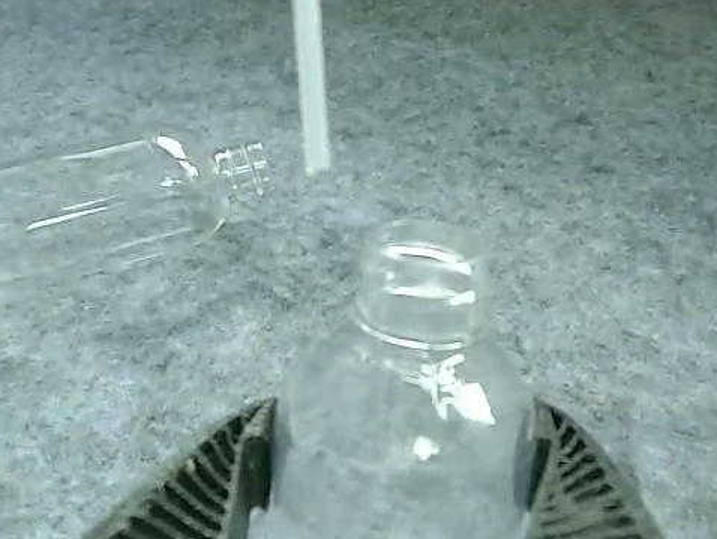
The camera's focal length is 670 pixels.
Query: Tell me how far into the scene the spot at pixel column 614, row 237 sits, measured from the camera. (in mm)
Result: The depth is 226 millimeters.
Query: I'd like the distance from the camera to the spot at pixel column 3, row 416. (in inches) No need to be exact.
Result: 8 inches, roughly.
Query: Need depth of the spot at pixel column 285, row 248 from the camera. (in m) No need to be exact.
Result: Estimated at 0.23 meters.
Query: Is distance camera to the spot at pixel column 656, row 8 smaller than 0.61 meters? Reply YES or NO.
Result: YES.
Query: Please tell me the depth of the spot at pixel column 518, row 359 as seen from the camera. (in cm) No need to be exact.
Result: Roughly 20 centimeters.
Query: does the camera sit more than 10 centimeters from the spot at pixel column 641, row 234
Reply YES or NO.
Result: YES.
